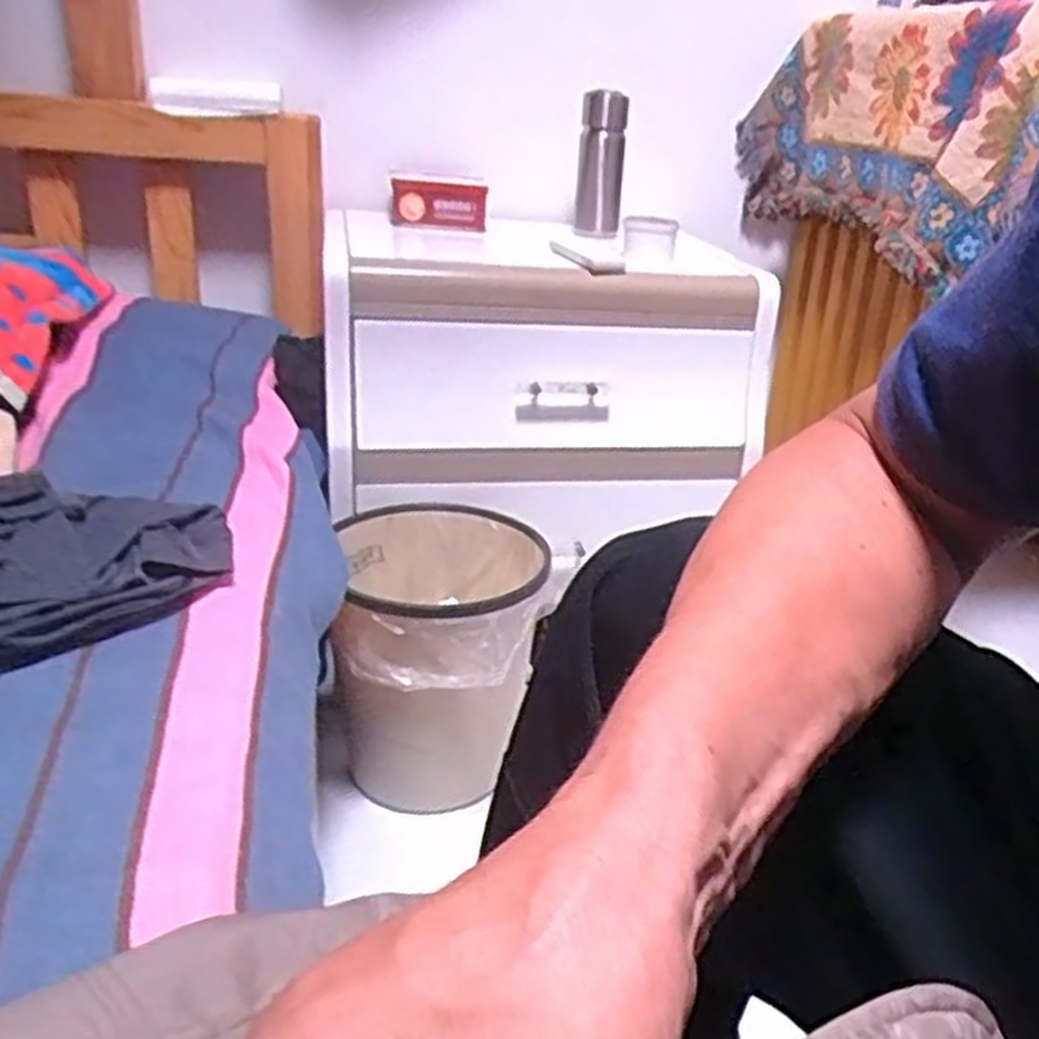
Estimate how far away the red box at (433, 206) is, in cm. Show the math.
Edge pixels: (391, 198), (486, 206)
Actual size ≈ 11.9 cm
Apparent size = √((486 − 391)² + (206 − 198)²) = 95 px
Focal length ≈ 970 px
Depth = focal length × actual size ÷ apparent size = 970 × 11.9 ÷ 95 = 121.5 cm
